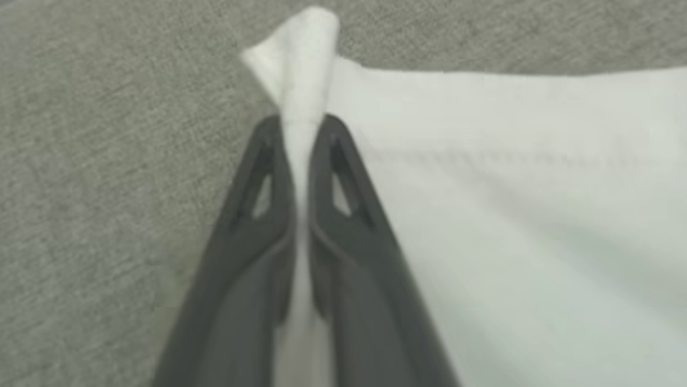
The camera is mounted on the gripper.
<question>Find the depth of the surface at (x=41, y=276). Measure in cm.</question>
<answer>Approximately 11 centimeters</answer>
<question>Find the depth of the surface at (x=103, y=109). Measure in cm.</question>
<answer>Approximately 13 centimeters</answer>
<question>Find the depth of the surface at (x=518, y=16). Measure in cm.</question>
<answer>Approximately 13 centimeters</answer>
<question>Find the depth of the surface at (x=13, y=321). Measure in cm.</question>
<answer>Approximately 11 centimeters</answer>
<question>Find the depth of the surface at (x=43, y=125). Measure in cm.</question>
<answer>Approximately 13 centimeters</answer>
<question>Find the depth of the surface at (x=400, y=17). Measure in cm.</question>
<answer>Approximately 13 centimeters</answer>
